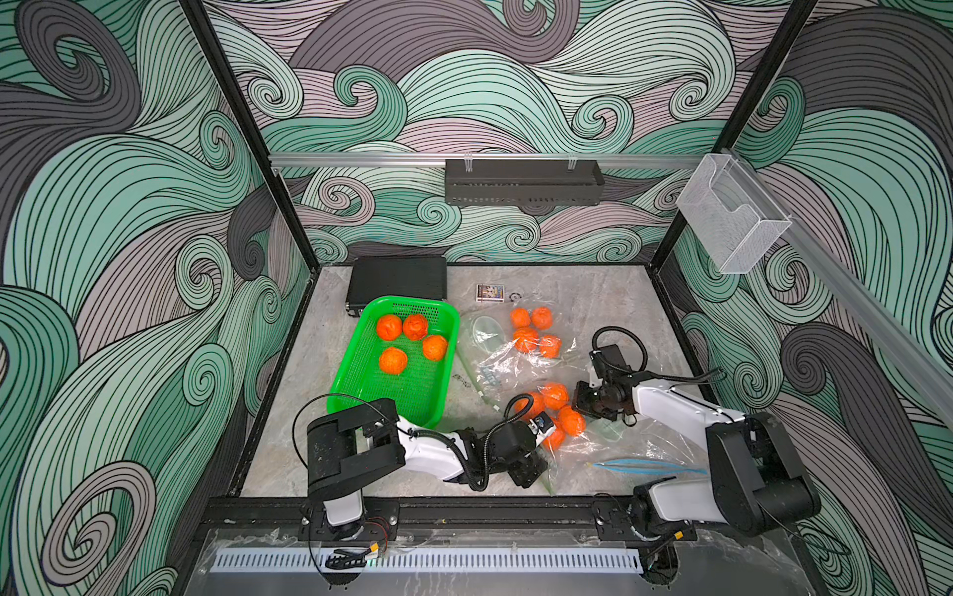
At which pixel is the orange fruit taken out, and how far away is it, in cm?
(389, 327), 98.7 cm
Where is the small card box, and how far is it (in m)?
(485, 293), 1.135 m
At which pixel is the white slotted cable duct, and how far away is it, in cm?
(391, 561), 70.9 cm
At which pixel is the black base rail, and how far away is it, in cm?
(380, 516), 74.2 cm
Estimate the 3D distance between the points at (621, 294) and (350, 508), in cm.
95.1
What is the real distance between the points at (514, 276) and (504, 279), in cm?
3.7
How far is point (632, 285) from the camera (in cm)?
118.7
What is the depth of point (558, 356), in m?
0.99
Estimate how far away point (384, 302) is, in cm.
101.2
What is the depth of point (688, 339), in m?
1.10
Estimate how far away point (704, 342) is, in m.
1.04
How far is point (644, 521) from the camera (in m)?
0.66
